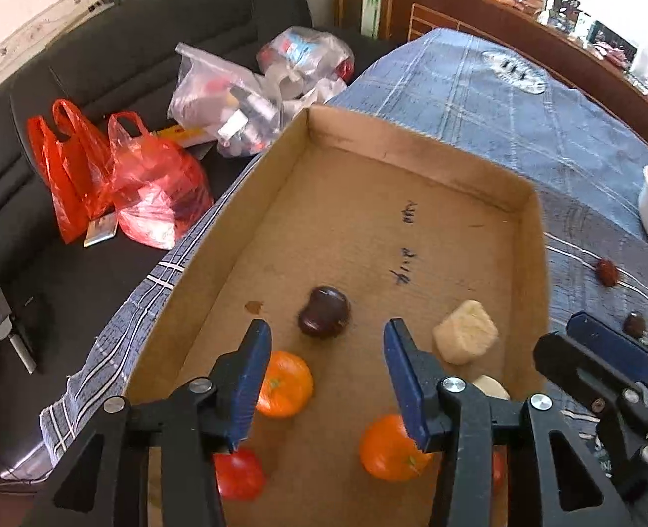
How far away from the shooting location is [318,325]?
0.159 m

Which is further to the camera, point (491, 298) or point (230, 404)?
point (491, 298)

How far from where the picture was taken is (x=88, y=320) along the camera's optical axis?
20.36 inches

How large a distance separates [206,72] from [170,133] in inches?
8.24

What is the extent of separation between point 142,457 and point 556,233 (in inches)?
12.70

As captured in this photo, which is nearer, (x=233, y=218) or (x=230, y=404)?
(x=230, y=404)

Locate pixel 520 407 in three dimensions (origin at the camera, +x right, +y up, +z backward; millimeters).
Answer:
(57, -43, -68)

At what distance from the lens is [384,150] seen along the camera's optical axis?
0.237 meters

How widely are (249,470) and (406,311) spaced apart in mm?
129

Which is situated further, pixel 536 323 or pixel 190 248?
pixel 190 248

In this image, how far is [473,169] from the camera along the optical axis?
217 mm

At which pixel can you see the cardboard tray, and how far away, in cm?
(530, 239), 19.4 cm

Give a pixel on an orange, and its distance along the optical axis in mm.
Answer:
(287,384), 136 mm

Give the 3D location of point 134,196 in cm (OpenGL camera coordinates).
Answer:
(-38.2, 12.9, -51.9)

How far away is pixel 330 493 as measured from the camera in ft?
0.432

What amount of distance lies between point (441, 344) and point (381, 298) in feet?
0.156

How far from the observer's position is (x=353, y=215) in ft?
0.710

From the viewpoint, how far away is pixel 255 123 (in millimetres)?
630

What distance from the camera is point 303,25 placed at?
0.863 meters
